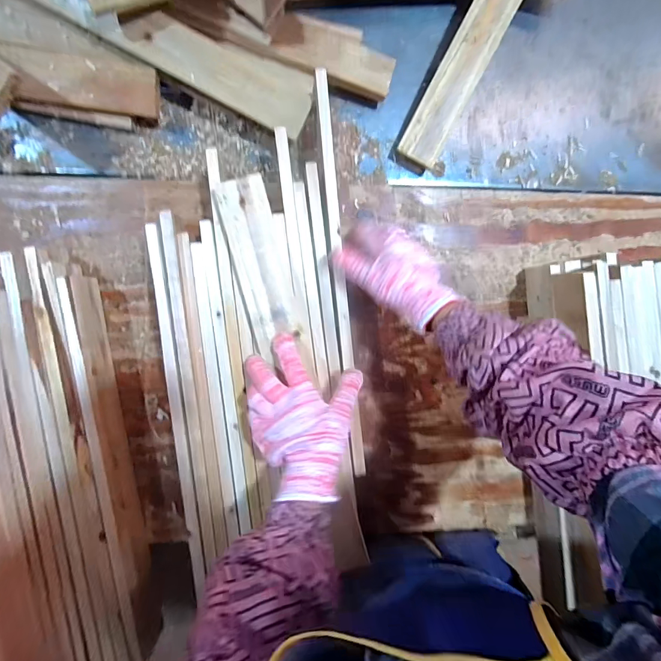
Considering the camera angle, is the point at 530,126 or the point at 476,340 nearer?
the point at 476,340

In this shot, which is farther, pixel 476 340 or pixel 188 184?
pixel 188 184

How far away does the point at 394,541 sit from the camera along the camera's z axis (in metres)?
0.552

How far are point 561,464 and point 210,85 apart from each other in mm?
568

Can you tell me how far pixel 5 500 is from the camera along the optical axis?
18.29 inches

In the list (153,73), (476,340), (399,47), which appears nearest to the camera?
(476,340)

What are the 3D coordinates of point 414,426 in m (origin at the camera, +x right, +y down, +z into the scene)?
(0.125, 0.138, 0.555)

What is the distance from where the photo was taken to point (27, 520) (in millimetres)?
470

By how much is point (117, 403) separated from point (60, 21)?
1.656ft

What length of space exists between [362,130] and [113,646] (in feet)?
2.493

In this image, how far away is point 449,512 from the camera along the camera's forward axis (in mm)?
570

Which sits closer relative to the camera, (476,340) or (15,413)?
(476,340)

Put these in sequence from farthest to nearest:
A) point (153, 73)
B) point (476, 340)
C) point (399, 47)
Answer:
point (399, 47) → point (153, 73) → point (476, 340)

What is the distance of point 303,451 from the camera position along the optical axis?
0.404 m

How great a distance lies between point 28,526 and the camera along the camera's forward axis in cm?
46.9

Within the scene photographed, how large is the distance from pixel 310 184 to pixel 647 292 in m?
0.435

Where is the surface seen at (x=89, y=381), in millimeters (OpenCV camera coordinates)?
(-297, 61, 469)

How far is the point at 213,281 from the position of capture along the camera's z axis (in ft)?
1.518

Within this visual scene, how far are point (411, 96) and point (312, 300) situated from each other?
1.173 ft

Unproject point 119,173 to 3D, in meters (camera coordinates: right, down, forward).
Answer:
(-0.300, -0.226, 0.512)

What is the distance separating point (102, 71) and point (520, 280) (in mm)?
652

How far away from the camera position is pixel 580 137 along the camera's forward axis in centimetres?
55.7

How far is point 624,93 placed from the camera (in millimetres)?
556
